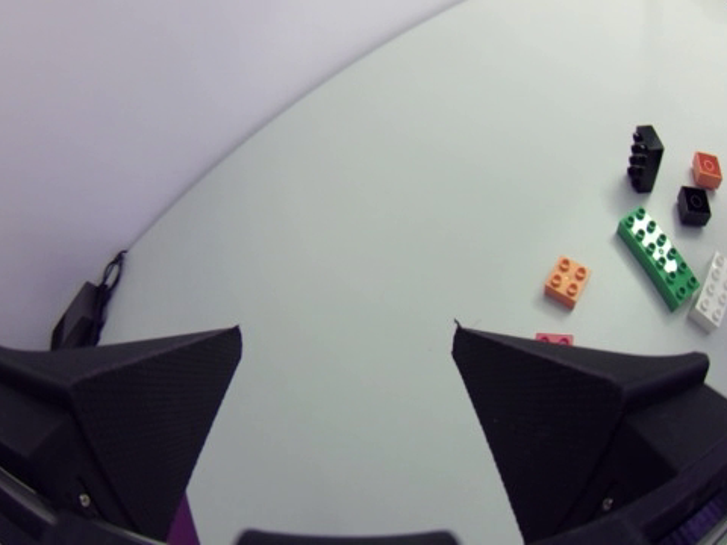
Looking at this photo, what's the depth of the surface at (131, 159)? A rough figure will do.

21 inches

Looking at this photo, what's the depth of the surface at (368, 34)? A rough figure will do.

22 inches

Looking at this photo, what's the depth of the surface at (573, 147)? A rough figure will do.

12 inches

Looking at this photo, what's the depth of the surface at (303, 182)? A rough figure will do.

19 inches

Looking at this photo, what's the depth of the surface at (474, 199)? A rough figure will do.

13 inches

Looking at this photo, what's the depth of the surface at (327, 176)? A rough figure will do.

18 inches

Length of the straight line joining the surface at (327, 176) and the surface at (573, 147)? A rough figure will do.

13 inches

